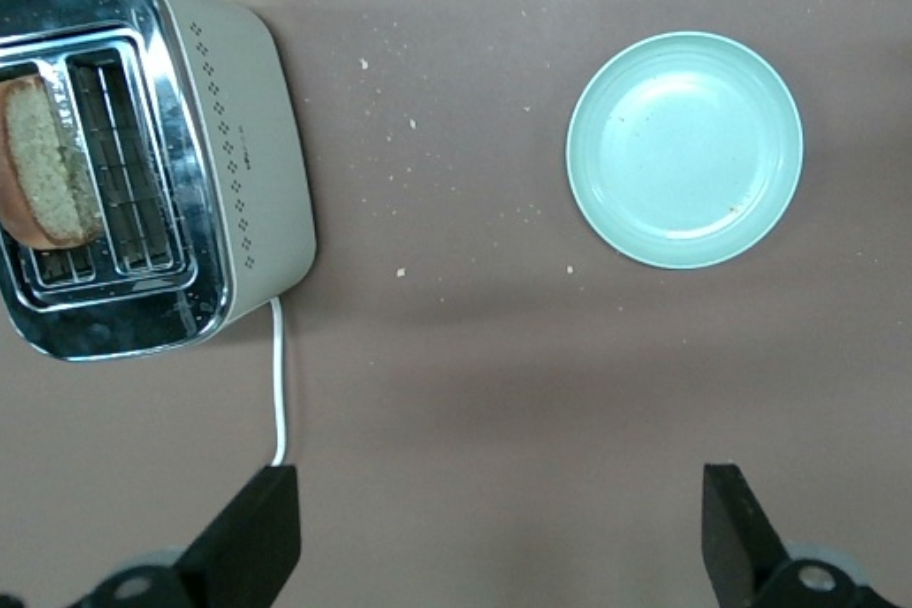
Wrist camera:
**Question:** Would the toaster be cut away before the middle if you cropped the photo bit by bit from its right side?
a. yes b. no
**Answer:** b.

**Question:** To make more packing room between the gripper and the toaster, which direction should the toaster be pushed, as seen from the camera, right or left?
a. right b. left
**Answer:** b.

